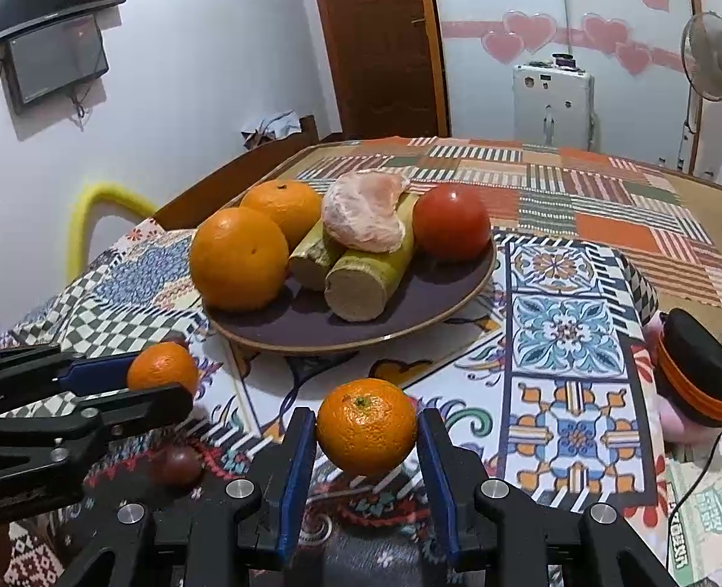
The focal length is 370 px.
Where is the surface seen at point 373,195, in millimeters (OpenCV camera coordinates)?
(7, -59, 216)

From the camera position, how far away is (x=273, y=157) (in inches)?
46.40

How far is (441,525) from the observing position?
0.07 meters

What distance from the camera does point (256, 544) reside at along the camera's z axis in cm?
5.9

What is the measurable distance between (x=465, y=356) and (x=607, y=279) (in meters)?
0.13

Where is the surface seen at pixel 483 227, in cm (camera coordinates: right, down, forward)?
(7.2, -4.0, 20.7)

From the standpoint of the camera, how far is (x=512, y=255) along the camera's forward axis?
25.3 centimetres

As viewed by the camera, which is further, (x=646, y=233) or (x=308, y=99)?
(x=308, y=99)

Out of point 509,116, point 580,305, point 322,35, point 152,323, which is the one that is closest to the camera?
point 580,305

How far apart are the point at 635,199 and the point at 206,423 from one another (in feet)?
3.27

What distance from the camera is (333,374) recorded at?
0.612 feet

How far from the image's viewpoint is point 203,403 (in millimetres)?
182

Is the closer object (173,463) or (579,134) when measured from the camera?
(173,463)

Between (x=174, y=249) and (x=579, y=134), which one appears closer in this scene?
(x=174, y=249)

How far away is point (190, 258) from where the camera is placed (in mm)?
201

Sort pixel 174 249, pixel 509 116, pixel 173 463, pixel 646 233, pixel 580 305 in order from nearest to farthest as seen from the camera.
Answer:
pixel 173 463 < pixel 580 305 < pixel 174 249 < pixel 646 233 < pixel 509 116

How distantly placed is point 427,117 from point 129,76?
2011 mm

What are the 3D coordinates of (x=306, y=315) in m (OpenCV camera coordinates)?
(-0.032, 0.013, 0.216)

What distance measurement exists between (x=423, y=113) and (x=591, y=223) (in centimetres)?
217.2

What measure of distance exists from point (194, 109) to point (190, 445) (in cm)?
182.9

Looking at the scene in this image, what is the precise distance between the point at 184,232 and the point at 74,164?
1097 millimetres

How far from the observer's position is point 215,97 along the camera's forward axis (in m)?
1.62

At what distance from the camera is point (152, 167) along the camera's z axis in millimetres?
1346
